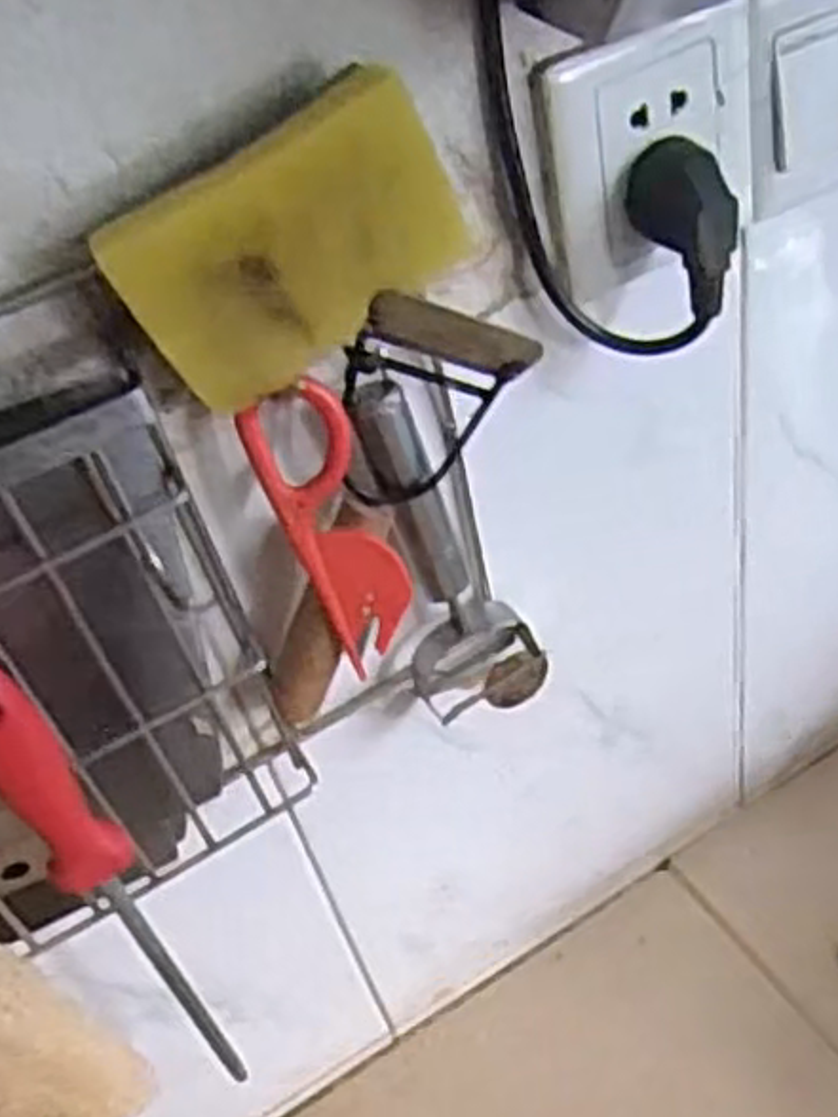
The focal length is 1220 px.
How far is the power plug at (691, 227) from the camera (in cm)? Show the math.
Edges: (627, 170), (721, 307)
Actual size: about 5.9 cm
Size in pixels = sqrt((721 - 627)^2 + (307 - 170)^2) = 166 px
Distance = focal length * actual size / size in pixels = 1220 * 5.9 / 166 = 43.4 cm
